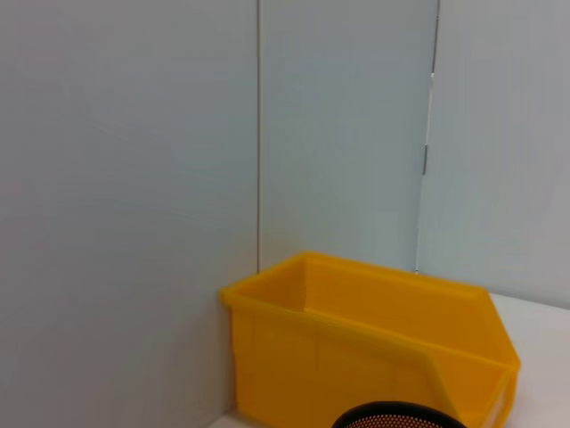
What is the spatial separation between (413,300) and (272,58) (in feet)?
0.82

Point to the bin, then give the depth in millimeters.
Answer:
(375,349), 382 millimeters

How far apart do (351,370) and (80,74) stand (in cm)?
27.1

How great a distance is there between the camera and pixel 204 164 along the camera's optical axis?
42.0 centimetres

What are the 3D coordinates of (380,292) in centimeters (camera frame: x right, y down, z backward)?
(9.6, 7.3, -51.3)

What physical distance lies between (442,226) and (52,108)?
63.0 cm

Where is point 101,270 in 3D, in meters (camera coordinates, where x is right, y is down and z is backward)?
(-0.116, 0.036, -0.356)

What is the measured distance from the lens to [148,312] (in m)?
0.40

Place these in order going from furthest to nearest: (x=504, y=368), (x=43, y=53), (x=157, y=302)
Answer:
(x=504, y=368) → (x=157, y=302) → (x=43, y=53)

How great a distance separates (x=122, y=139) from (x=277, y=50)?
182 millimetres

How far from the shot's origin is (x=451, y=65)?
757 millimetres

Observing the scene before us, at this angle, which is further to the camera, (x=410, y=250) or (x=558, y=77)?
(x=410, y=250)

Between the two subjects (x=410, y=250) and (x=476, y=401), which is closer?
(x=476, y=401)

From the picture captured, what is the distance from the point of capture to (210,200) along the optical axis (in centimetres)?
43.3

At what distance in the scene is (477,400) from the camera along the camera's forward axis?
47.2 centimetres

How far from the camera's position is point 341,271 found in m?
0.53

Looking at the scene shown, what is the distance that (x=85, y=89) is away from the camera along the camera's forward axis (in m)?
0.33

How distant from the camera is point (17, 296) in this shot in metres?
0.31
